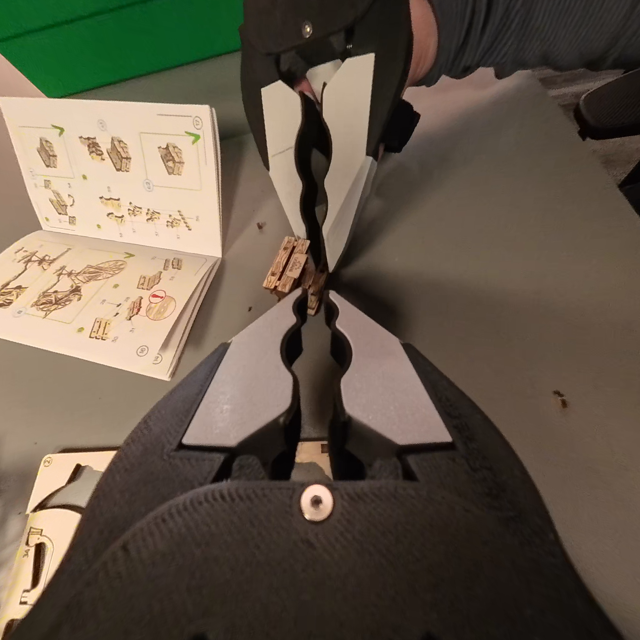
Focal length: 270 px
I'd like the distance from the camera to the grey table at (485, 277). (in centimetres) 16.4 centimeters
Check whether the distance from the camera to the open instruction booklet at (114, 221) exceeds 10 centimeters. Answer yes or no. yes
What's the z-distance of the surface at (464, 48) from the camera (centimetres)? 17.1 centimeters
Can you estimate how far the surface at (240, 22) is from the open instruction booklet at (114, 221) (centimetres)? 24.0 centimeters
